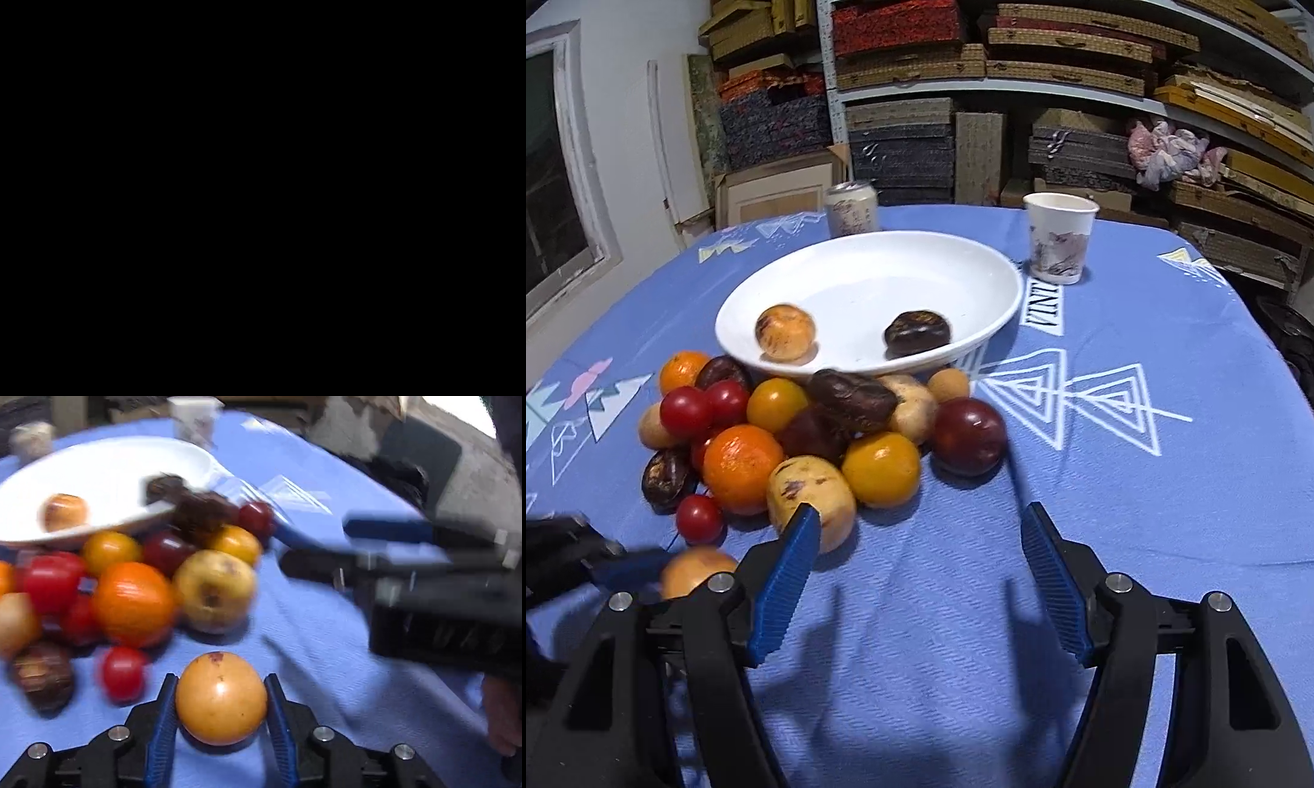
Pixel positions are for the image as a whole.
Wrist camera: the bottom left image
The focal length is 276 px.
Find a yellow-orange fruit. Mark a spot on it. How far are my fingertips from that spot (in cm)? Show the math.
Where the fingertips would meet: pixel (219, 686), depth ~ 13.1 cm
Yellow-orange fruit: pixel (221, 699), depth ~ 10.1 cm
Ahead = object depth - fingertip depth = 10.1 - 13.1 = -3.0 cm
Right of the fingertips ~ 0.1 cm
Down from the fingertips ~ -0.3 cm
Straight-line distance = sqrt(ahead**2 + right**2 + down**2) = sqrt((-3.0)**2 + 0.1**2 + (-0.3)**2) = 3.0 cm
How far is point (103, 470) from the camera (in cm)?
30.0
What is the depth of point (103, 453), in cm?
30.9
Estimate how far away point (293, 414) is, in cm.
123.6
